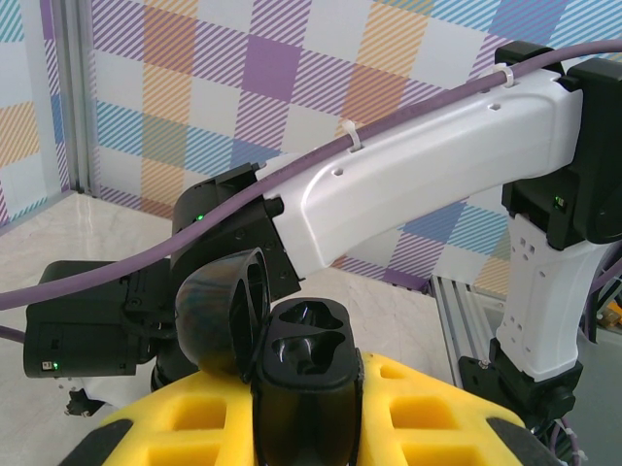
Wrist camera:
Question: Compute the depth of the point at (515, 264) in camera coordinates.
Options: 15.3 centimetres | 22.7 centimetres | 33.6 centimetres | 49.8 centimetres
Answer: 33.6 centimetres

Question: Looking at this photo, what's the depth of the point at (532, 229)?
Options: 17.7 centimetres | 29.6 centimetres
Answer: 29.6 centimetres

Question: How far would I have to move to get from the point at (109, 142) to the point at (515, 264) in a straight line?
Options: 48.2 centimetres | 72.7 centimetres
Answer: 72.7 centimetres

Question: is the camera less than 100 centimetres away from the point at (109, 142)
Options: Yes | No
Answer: Yes

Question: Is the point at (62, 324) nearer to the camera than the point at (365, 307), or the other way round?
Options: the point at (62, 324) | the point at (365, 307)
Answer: the point at (62, 324)

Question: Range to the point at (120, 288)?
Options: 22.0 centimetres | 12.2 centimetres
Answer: 22.0 centimetres

